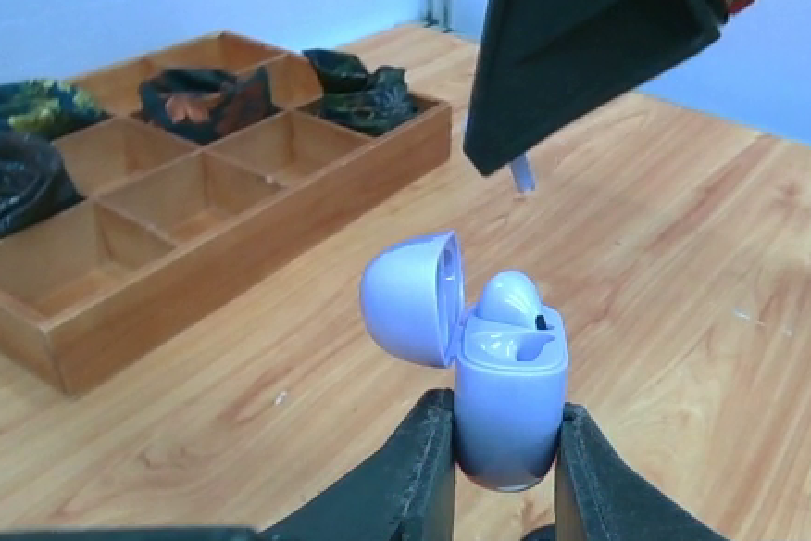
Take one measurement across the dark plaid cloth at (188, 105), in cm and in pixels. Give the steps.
True span: about 8.8 cm
Opposite edges: (143, 107), (273, 104)
Span in the image = sqrt((273 - 143)^2 + (107 - 104)^2) = 130 px
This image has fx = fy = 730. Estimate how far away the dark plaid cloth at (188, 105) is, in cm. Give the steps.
Depth = focal length * true span / span in the image = 730 * 8.8 / 130 = 49.4 cm
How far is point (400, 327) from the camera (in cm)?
12.8
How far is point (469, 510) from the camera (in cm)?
33.9
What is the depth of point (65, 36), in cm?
58.0
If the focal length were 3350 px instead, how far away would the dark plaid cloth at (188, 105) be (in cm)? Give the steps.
Depth = focal length * true span / span in the image = 3350 * 8.8 / 130 = 226.8 cm
